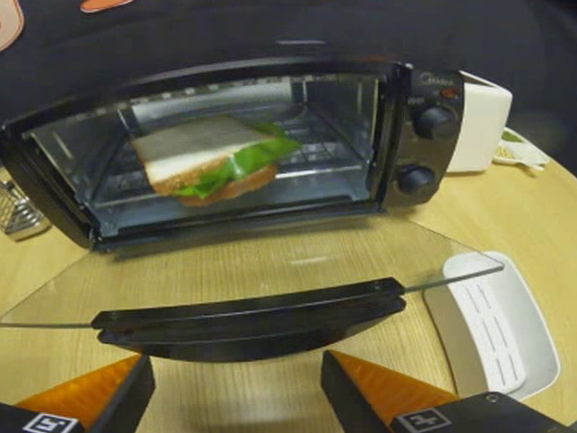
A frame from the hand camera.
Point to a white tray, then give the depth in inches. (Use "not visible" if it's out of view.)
(501, 336), 8.2 in
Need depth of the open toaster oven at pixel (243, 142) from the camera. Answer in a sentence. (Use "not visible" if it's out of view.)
The estimated depth of the open toaster oven at pixel (243, 142) from the camera is 10.9 in.
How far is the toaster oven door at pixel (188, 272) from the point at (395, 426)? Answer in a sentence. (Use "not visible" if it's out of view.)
The distance separating the toaster oven door at pixel (188, 272) and the point at (395, 426) is roughly 10.1 in.
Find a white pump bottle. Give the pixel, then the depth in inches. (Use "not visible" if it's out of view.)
not visible
